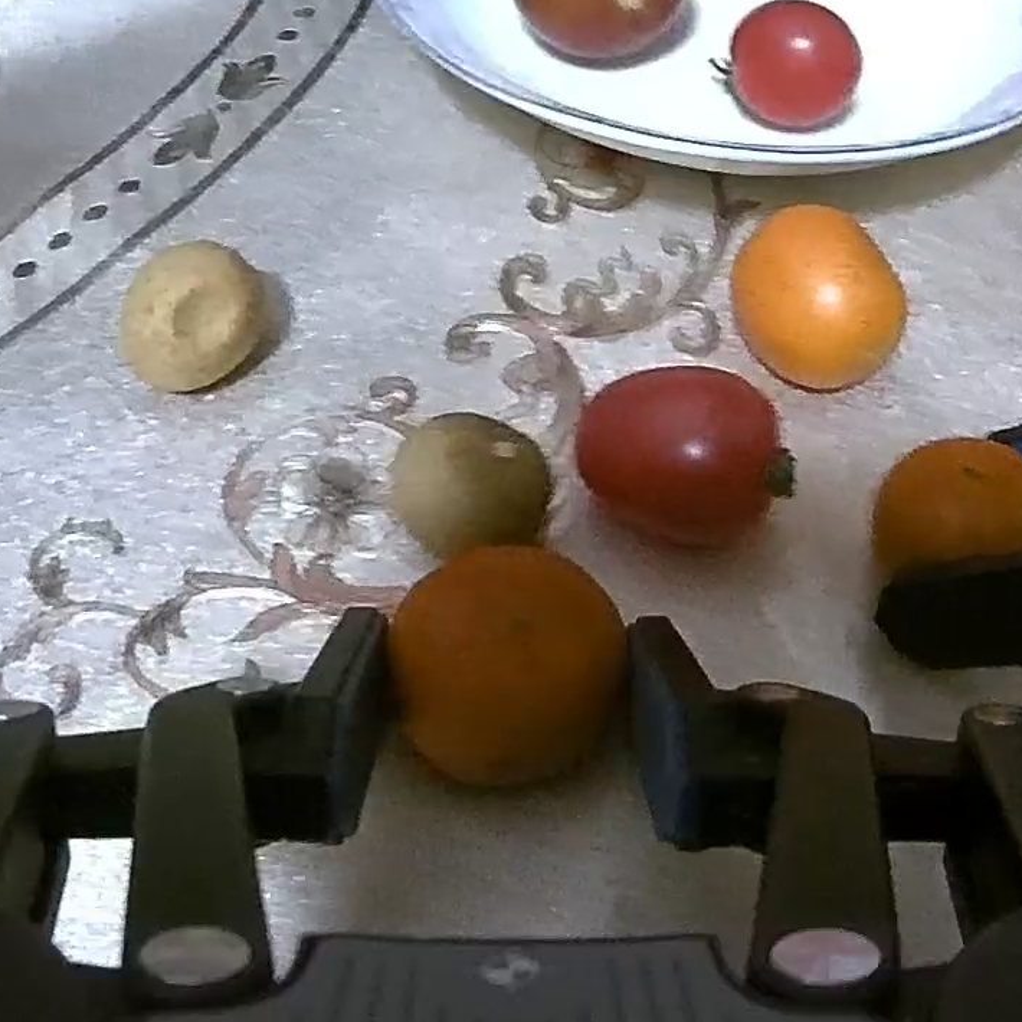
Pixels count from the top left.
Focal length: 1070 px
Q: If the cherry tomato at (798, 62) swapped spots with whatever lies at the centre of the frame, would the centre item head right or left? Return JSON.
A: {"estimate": "right"}
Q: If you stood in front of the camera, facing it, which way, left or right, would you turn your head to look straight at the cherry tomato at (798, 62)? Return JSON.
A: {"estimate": "left"}
